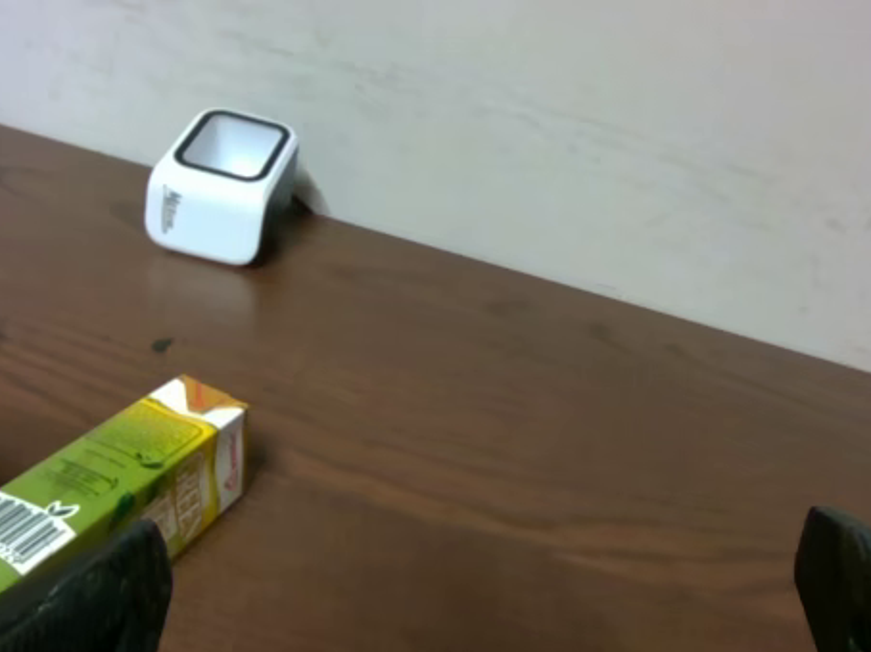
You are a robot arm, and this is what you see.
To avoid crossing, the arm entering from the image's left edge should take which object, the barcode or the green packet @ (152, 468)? The barcode
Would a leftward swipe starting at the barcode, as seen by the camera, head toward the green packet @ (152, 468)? No
